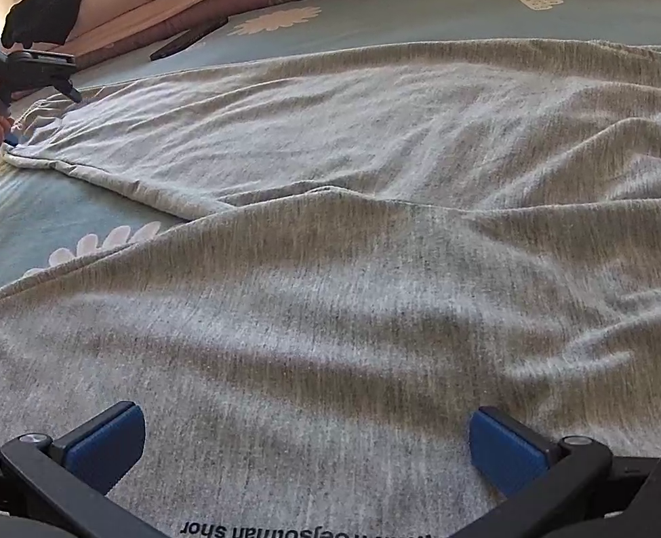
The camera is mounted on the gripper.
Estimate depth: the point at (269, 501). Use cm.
14.1 centimeters
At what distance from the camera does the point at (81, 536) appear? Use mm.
57 millimeters
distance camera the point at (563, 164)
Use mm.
220 millimeters
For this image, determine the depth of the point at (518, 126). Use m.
0.258 meters
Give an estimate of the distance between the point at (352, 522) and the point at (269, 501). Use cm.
2.7 centimeters
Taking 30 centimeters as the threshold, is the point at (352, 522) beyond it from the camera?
no
